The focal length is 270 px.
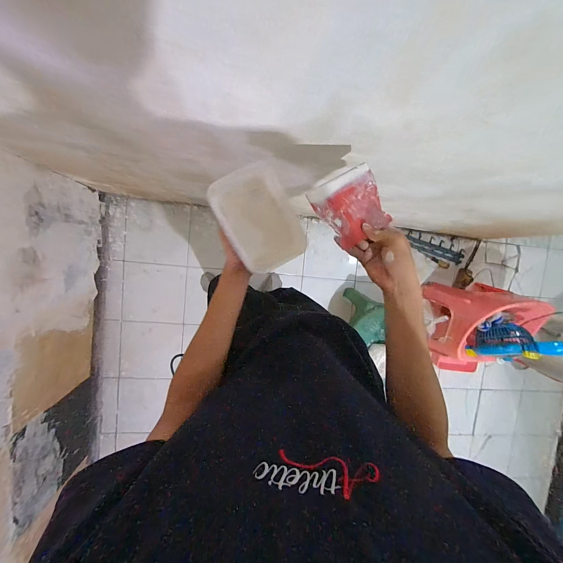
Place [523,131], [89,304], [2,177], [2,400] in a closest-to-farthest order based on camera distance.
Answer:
[523,131]
[2,177]
[2,400]
[89,304]

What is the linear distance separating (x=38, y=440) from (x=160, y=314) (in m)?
0.651

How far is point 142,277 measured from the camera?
4.508 feet

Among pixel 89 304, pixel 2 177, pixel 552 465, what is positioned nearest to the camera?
pixel 2 177

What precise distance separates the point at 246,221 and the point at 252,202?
0.109 ft

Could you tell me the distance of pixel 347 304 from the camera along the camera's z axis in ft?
4.854

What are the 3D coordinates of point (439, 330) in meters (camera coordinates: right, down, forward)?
(0.829, 0.256, 1.409)

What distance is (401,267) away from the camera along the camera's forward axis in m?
0.410

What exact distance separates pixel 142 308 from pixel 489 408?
210.6cm

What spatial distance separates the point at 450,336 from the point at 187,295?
4.470ft

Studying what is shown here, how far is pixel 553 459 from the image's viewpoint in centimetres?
181.9

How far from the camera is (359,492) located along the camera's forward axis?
383mm

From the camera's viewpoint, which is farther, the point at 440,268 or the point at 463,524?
the point at 440,268

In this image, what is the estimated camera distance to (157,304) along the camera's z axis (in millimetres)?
1423

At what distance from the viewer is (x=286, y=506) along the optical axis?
1.224ft

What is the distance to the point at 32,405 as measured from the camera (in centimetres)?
93.9

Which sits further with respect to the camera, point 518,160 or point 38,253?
point 38,253

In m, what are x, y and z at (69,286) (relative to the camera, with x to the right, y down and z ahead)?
(-0.853, 0.019, 1.084)

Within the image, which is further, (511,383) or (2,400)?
(511,383)

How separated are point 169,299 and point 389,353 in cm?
126.2

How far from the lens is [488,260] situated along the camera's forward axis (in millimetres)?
1588

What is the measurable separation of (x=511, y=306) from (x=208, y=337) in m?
1.321

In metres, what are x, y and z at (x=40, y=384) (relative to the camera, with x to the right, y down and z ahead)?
(-0.870, 0.372, 0.972)
